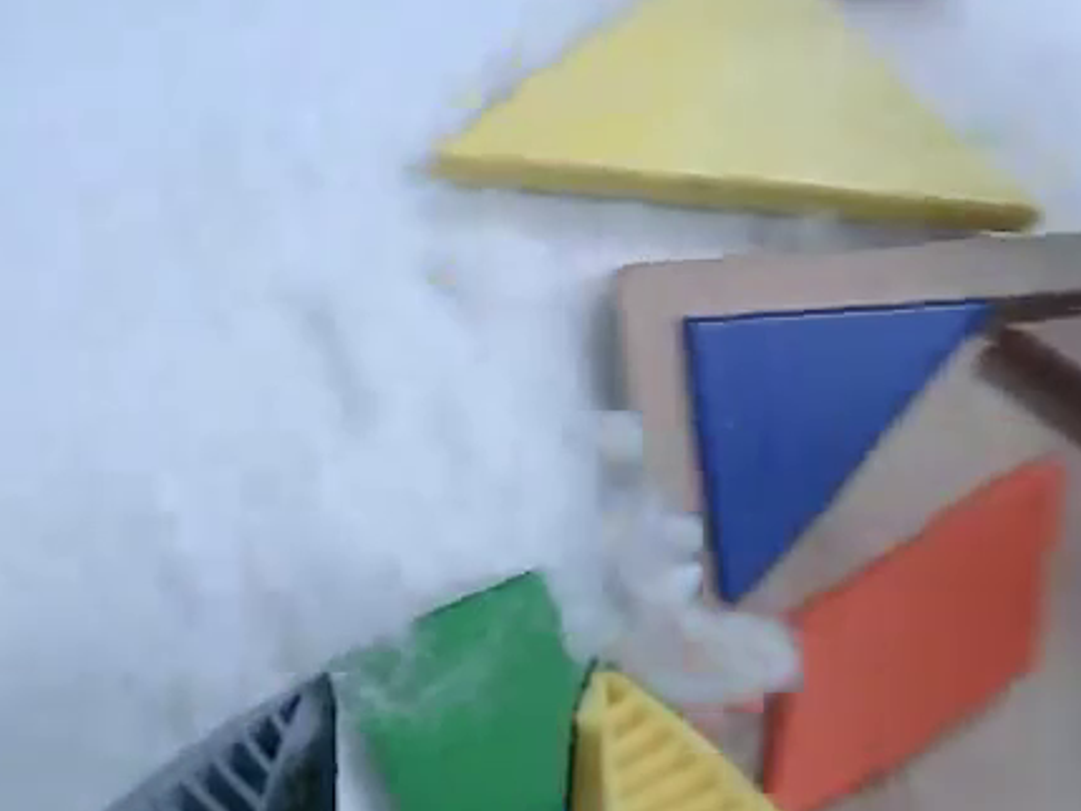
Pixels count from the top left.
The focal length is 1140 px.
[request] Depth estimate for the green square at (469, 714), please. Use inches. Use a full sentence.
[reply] From the lens, the green square at (469, 714) is about 6.7 in away.
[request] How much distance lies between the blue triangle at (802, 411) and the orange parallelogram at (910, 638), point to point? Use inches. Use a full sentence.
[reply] As the crow flies, the blue triangle at (802, 411) to the orange parallelogram at (910, 638) is 1.5 in.
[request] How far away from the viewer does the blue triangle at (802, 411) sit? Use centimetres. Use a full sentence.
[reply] Looking through the camera, the blue triangle at (802, 411) is about 17.3 cm away.
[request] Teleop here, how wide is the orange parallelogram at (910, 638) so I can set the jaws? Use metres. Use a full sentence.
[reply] The estimated width of the orange parallelogram at (910, 638) is 0.028 m.
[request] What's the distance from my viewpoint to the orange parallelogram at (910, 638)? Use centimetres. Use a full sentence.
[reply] The distance from the camera to the orange parallelogram at (910, 638) is 17.2 cm.
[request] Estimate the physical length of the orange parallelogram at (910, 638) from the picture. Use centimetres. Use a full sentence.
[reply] The overall length of the orange parallelogram at (910, 638) works out to 5.3 cm.
